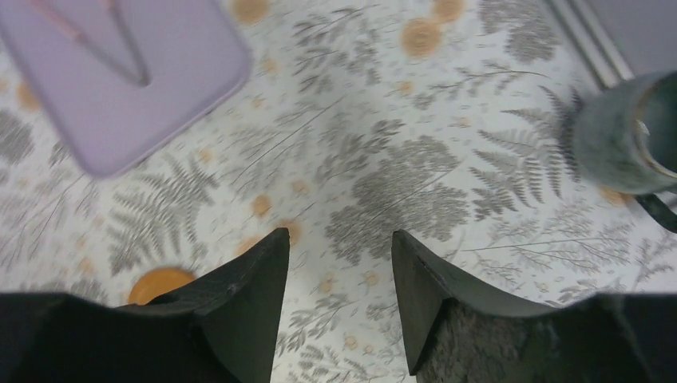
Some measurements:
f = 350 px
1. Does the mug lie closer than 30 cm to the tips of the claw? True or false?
true
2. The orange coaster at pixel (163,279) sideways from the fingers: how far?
Estimate: 18.8 cm left.
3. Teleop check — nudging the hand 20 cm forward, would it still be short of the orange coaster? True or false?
false
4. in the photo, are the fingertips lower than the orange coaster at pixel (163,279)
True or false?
False.
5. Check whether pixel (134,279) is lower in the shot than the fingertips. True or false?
True.
